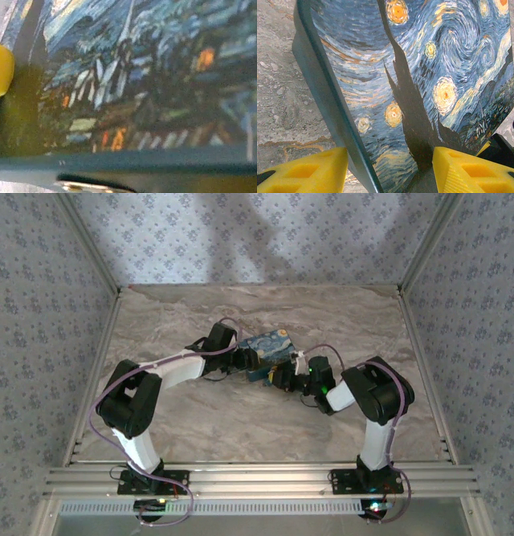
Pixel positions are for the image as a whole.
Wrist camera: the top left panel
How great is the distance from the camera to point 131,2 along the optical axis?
2.53 inches

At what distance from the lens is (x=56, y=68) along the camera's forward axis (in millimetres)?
82

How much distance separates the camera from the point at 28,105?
0.291ft

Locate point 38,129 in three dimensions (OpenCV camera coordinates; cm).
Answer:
(-2.1, 0.8, 7.5)

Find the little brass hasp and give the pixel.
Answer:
(105,189)

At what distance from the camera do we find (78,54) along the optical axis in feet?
0.242

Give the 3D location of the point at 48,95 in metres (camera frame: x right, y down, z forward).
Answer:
(-0.019, 0.000, 0.079)

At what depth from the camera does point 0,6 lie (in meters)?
0.674

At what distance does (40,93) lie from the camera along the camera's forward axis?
0.279ft

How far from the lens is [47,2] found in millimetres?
114

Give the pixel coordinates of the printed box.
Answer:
(218, 31)

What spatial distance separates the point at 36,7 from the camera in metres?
0.122
